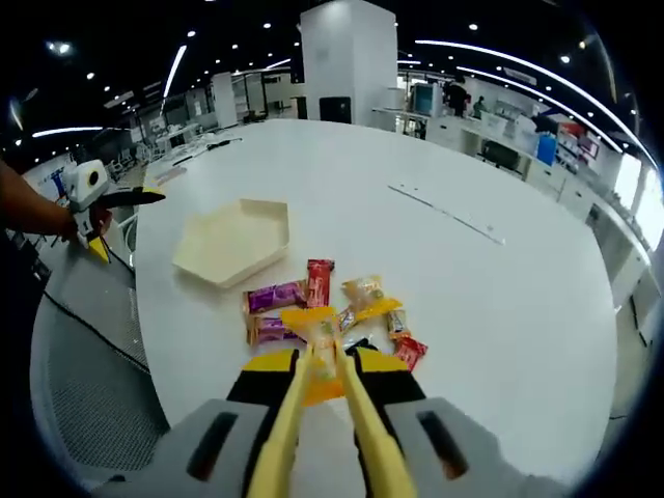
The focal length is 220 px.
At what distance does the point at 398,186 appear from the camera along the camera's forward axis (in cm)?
49.1

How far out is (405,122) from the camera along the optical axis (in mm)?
2932

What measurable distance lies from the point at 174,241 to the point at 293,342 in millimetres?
345

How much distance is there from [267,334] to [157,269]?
0.28 metres

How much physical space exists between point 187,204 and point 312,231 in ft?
1.27

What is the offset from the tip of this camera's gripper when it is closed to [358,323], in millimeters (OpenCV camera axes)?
(24, 24, 112)

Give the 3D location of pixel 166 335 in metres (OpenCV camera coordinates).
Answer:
(-0.220, 0.111, 0.223)

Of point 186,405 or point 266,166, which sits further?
point 266,166

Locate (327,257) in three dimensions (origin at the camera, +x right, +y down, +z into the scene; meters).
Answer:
(0.000, 0.005, 0.323)

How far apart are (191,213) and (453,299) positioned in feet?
1.86

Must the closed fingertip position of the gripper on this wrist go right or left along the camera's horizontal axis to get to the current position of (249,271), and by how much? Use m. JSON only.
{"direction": "left", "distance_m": 0.116}

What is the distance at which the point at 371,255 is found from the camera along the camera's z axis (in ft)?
1.05

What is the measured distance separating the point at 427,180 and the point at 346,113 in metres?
2.48

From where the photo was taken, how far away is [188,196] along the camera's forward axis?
0.54 meters

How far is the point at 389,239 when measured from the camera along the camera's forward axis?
0.35m

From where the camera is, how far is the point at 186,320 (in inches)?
9.61

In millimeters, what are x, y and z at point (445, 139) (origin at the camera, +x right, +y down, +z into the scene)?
(1218, -1186, 1786)

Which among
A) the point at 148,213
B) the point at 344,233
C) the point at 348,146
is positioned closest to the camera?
the point at 344,233

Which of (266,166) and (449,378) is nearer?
(449,378)

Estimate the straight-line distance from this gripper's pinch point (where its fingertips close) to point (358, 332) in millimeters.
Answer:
111

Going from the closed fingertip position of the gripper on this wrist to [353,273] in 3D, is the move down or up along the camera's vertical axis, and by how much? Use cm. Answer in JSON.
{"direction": "up", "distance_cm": 2.9}

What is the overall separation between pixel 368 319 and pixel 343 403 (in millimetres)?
102

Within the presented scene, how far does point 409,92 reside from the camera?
6.186 feet

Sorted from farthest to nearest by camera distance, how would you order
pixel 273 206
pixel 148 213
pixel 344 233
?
1. pixel 148 213
2. pixel 273 206
3. pixel 344 233

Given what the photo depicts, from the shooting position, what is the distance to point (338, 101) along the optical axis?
2.30 m

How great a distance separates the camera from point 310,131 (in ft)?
3.36
